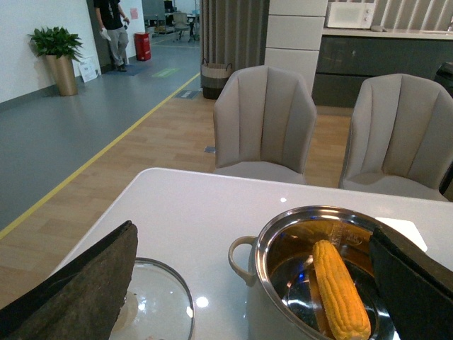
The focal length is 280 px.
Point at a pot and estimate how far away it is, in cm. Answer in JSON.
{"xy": [258, 304], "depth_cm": 35.6}
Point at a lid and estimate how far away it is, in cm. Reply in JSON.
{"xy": [160, 307], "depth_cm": 46.2}
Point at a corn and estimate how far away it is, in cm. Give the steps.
Location: (340, 294)
Edge pixels: (320, 297), (355, 286)
Size in the image = sqrt((355 - 320)**2 + (297 - 286)**2) = 37 px
Actual size ~ 4.9 cm
Depth = focal length * actual size / size in the image = 280 * 4.9 / 37 = 37.1 cm
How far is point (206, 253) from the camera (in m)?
0.571
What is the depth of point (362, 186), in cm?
132.3
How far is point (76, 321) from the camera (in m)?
0.067
